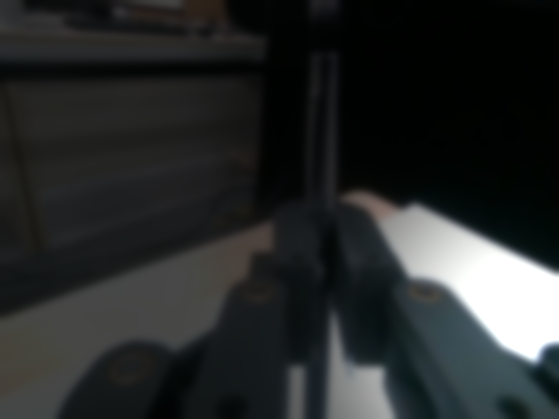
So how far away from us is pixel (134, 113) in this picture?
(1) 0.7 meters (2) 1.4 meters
2
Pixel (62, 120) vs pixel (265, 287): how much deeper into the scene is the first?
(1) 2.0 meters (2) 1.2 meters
2
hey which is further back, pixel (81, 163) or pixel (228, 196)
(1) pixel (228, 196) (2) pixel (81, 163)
1
